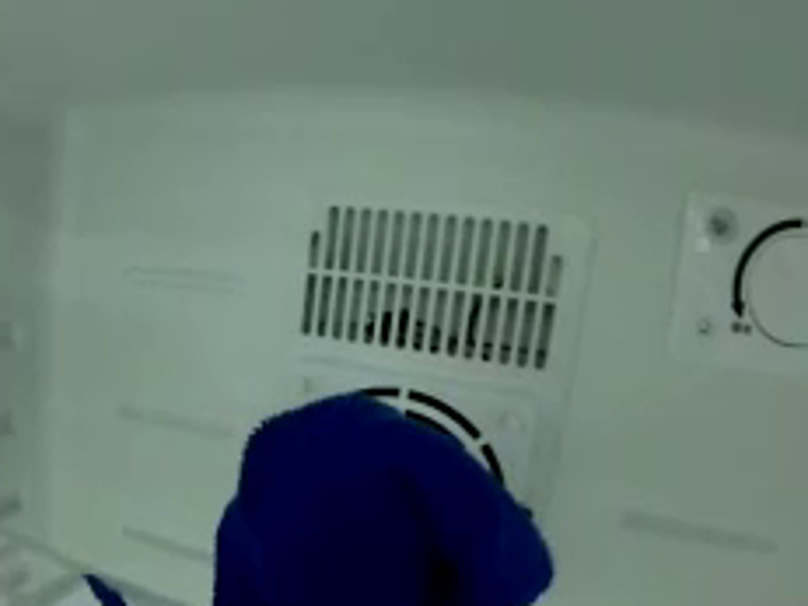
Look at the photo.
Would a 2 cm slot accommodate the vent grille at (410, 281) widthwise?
no
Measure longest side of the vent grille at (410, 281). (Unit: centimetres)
8.7
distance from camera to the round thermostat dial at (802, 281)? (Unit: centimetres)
13.7
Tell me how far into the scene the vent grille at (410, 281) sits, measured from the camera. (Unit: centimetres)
17.5
